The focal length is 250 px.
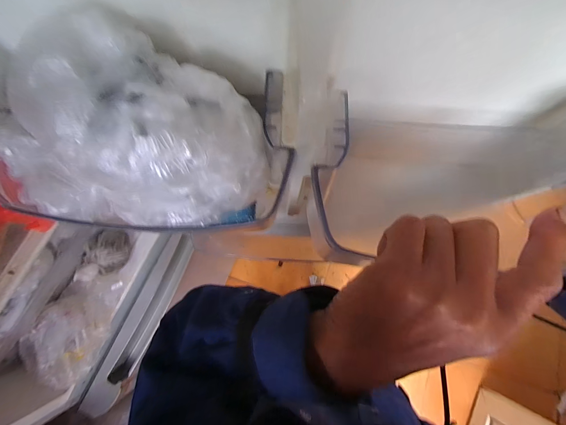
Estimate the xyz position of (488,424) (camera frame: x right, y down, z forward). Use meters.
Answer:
(0.917, 0.946, 1.121)

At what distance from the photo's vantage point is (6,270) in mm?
405

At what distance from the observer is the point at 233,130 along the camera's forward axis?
0.506 ft

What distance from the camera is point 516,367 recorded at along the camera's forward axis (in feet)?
3.596

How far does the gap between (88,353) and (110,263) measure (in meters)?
0.196

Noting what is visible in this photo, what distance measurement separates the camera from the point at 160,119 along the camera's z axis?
5.16 inches

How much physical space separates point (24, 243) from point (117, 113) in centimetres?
47.5

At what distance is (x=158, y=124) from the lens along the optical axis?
0.131 metres

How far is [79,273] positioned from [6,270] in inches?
6.05

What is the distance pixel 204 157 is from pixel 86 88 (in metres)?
0.064

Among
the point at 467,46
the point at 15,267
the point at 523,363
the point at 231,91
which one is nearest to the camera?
the point at 231,91

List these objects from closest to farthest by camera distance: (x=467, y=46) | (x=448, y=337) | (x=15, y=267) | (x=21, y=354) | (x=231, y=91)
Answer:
(x=448, y=337)
(x=231, y=91)
(x=15, y=267)
(x=21, y=354)
(x=467, y=46)

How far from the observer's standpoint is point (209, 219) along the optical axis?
6.92 inches

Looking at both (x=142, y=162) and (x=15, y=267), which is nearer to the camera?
(x=142, y=162)

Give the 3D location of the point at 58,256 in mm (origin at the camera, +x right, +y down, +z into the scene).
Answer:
(-450, 89, 504)

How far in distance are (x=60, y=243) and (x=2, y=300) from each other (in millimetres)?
121

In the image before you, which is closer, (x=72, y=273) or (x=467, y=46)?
(x=72, y=273)

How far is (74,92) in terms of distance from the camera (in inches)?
4.86

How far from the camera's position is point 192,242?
709mm

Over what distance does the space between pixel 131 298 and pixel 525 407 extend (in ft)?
5.126

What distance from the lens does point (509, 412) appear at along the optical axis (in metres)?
1.079

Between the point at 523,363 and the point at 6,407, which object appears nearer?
the point at 6,407

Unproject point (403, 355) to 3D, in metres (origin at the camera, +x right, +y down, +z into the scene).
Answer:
(0.067, 0.079, 0.139)
